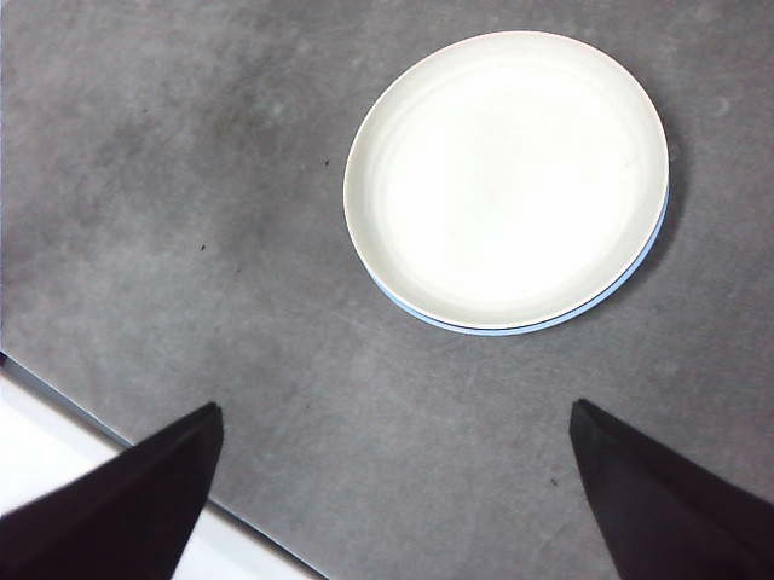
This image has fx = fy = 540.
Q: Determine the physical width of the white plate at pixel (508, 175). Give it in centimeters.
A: 21.0 centimeters
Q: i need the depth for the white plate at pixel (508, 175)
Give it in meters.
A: 0.381 meters
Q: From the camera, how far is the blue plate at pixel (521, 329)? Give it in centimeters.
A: 32.4 centimeters
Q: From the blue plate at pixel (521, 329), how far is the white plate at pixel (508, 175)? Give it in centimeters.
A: 11.8 centimeters
